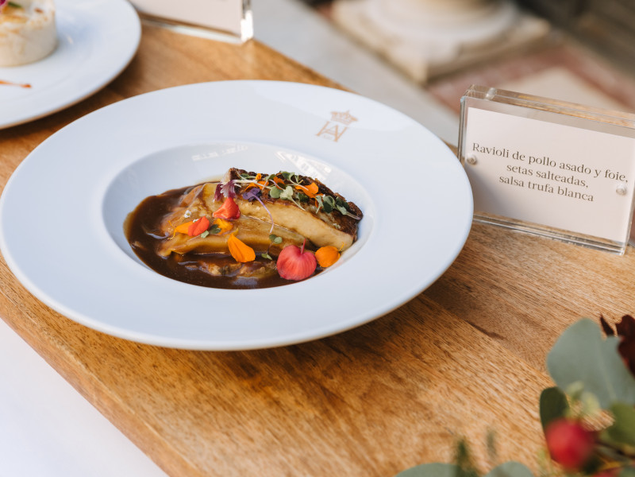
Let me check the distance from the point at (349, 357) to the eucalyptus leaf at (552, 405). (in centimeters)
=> 15.5
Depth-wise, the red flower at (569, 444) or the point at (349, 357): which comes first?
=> red flower at (569, 444)
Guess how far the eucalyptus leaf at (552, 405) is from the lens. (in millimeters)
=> 548
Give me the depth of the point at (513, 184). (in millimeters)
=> 749
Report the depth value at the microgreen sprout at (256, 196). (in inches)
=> 29.2
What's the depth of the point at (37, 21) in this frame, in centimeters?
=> 91.5
